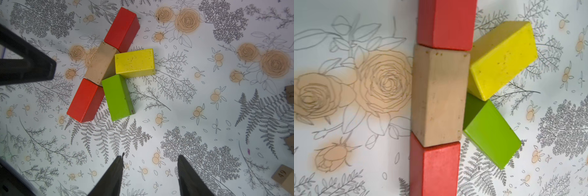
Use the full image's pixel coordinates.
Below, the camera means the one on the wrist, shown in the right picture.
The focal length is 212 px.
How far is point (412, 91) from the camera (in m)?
0.15
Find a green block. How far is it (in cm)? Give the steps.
Location: (490, 133)
Opposite edges: (473, 142), (501, 115)
Apparent span = √((501 - 473)² + (142 - 115)²) = 39 px
True span ≈ 2.9 cm
Distance = focal length × true span / apparent span = 212 × 2.9 / 39 = 15.8 cm
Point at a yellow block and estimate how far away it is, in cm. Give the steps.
Location: (502, 57)
Opposite edges: (468, 81), (532, 28)
Apparent span = √((532 - 468)² + (81 - 28)²) = 83 px
True span ≈ 6.1 cm
Distance = focal length × true span / apparent span = 212 × 6.1 / 83 = 15.6 cm
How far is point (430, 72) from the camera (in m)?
0.13
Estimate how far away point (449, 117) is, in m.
0.14
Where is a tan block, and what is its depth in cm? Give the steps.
Location: (438, 95)
Opposite edges: (433, 146), (442, 49)
Apparent span = √((442 - 433)² + (146 - 49)²) = 97 px
True span ≈ 5.9 cm
Distance = focal length × true span / apparent span = 212 × 5.9 / 97 = 12.9 cm
